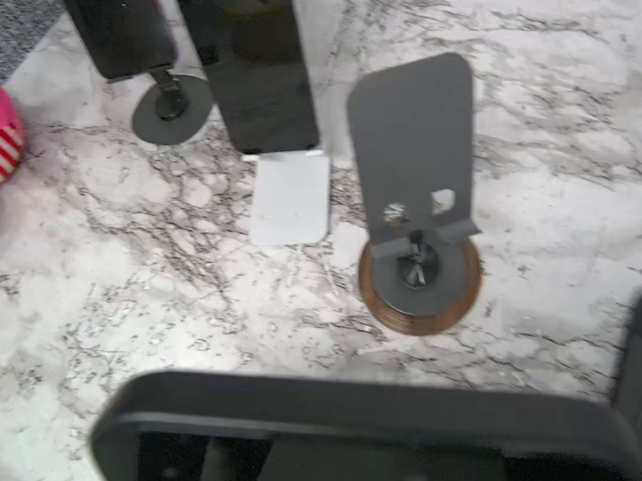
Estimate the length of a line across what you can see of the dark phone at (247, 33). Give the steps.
Actual span ≈ 6.8 cm
Edge pixels: (195, 45), (296, 22)
Apparent span = √((296 - 195)² + (45 - 22)²) = 104 px
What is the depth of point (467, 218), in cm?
26.8
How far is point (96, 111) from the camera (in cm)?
43.4
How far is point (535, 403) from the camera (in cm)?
4.9
